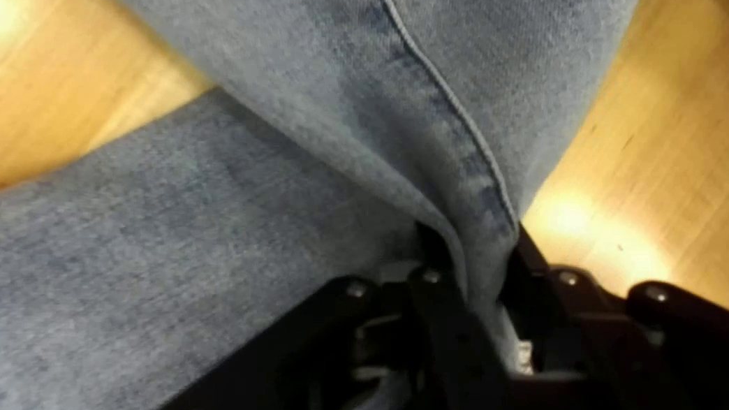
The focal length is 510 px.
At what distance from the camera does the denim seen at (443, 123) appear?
~15.0 centimetres.
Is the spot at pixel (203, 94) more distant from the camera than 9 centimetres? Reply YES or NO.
YES.
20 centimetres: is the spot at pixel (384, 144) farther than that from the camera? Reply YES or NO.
NO.
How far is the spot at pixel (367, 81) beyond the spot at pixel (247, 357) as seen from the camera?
~6.0 centimetres.
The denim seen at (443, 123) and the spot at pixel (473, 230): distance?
~3.3 centimetres.
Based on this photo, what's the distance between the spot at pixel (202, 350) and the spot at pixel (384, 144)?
~8.8 centimetres.
